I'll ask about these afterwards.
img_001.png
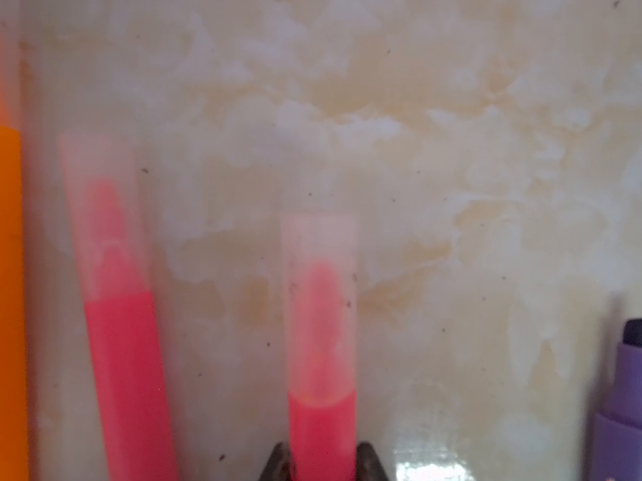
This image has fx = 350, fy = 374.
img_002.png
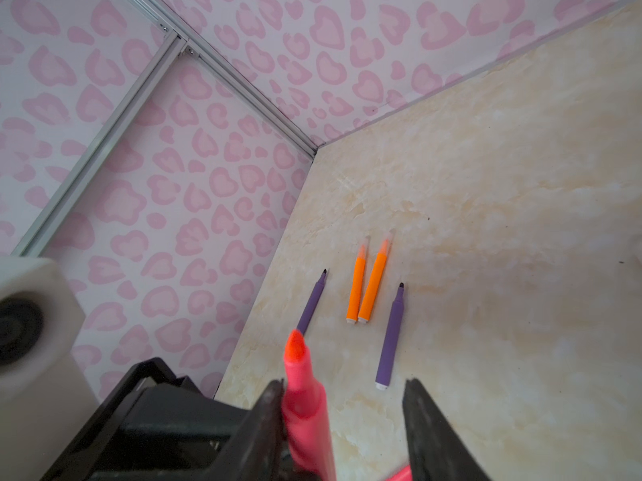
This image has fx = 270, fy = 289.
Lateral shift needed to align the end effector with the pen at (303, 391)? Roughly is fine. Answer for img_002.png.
left: 1 cm
